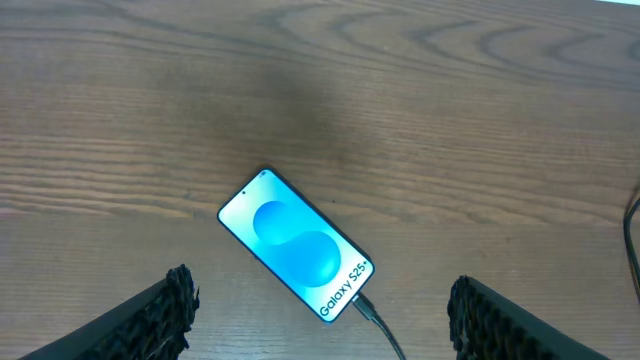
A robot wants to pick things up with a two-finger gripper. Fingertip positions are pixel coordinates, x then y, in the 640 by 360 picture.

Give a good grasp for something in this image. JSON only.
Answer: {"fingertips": [[275, 284], [338, 221]]}

